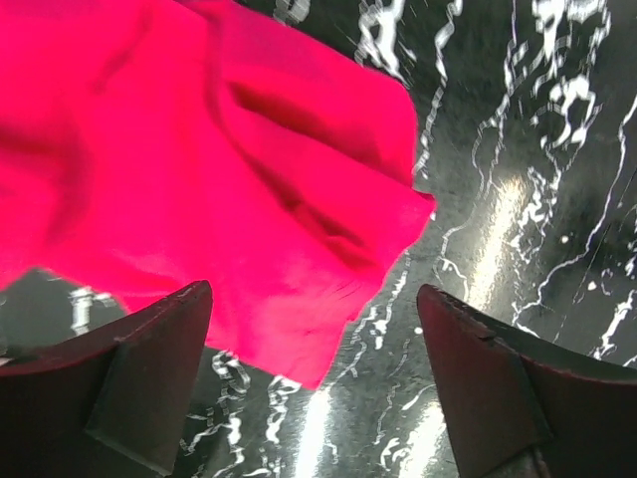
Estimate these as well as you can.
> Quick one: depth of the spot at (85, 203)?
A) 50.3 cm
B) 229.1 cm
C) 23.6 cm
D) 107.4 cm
C
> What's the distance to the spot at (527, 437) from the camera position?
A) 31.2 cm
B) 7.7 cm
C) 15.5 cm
B
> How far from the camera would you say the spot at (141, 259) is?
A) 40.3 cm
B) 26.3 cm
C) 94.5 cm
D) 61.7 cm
B
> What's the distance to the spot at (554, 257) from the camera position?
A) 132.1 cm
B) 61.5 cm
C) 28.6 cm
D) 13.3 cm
C
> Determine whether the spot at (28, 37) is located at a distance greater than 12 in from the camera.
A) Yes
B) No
B
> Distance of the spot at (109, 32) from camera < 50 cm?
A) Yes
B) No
A
